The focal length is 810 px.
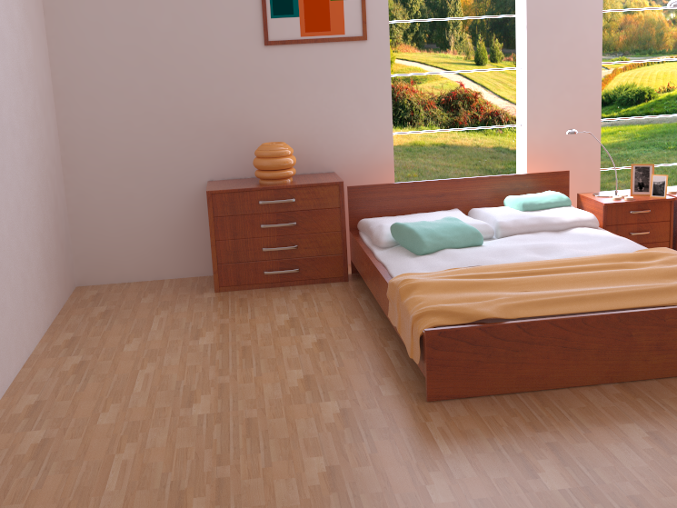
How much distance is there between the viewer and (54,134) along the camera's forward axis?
481 centimetres

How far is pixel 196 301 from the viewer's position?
4.69 m

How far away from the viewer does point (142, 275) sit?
17.0 ft

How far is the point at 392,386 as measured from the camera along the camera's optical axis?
336cm

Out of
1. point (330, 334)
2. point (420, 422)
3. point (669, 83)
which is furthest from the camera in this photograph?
point (669, 83)

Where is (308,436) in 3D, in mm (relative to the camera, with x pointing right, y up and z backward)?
(-110, -664, -2957)

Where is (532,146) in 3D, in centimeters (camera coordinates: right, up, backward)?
(128, 71, -532)

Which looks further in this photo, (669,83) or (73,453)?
(669,83)

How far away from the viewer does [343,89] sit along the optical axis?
5070 mm

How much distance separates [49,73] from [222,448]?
290 centimetres

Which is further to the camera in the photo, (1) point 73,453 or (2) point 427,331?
(2) point 427,331

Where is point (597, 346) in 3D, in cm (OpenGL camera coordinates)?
(103, -37, -324)

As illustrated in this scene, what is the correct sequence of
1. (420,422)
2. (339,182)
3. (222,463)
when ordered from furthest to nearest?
1. (339,182)
2. (420,422)
3. (222,463)

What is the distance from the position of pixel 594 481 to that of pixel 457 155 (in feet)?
16.8

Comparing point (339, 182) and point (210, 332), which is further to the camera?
point (339, 182)

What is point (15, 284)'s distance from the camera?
3766mm

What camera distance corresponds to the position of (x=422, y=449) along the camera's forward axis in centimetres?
283

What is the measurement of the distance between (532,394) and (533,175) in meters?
2.21

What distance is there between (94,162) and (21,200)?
1056 mm

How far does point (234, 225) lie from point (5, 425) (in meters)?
1.94

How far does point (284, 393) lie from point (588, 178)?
3016 millimetres

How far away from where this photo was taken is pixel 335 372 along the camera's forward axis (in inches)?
139

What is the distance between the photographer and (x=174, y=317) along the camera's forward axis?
4408 millimetres
